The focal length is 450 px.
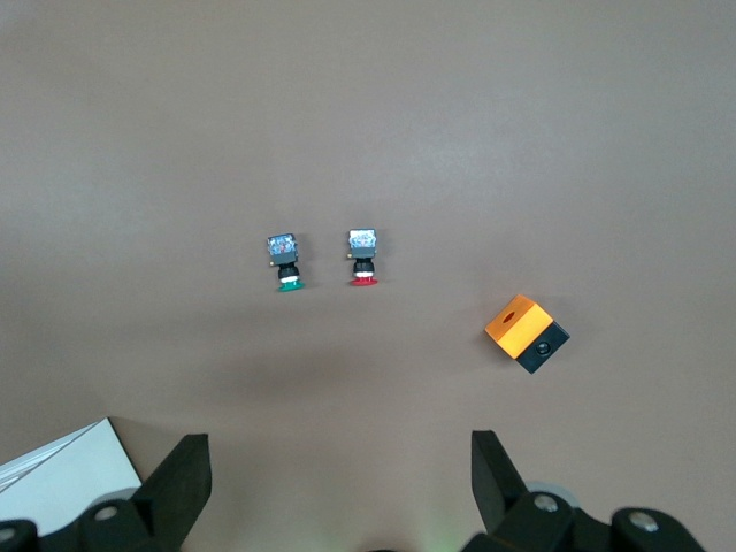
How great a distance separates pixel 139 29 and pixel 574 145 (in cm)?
61.9

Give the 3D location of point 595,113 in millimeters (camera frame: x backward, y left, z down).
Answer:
(-603, -306, -225)

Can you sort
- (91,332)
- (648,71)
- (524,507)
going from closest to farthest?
(524,507) < (648,71) < (91,332)

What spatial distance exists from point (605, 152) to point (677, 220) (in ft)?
0.466

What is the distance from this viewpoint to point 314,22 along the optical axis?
0.597 metres

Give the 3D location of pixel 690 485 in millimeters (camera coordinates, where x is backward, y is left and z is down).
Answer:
(-677, -491, 319)

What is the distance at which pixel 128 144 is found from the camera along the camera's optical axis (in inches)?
24.73

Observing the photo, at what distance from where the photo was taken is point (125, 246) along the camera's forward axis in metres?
0.649

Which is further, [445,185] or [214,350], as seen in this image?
[214,350]

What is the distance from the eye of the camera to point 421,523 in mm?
700

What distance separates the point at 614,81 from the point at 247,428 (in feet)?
2.378

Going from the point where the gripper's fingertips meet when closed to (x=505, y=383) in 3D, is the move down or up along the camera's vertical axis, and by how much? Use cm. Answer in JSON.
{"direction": "down", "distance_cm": 9.8}

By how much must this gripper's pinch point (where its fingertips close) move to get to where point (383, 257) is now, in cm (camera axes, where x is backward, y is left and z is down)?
(-47.7, -2.9, -9.0)

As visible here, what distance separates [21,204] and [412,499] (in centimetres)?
73.6

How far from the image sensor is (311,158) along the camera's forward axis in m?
0.624

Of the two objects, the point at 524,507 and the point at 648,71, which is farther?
the point at 648,71

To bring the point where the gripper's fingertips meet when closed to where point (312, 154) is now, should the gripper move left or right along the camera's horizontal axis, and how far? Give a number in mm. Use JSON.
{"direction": "left", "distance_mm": 71}

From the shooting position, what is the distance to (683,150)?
60.6cm

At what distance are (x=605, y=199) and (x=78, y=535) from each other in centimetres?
67.3

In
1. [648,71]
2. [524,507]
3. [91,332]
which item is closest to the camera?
[524,507]

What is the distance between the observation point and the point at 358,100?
0.610 metres

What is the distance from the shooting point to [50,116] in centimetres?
62.6

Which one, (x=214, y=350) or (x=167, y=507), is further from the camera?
(x=214, y=350)

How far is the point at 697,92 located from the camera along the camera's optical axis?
594 mm

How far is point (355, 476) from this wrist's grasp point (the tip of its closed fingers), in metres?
0.583

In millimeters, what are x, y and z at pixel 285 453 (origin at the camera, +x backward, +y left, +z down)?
(-688, 132, 273)

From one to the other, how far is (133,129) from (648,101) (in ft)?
2.338
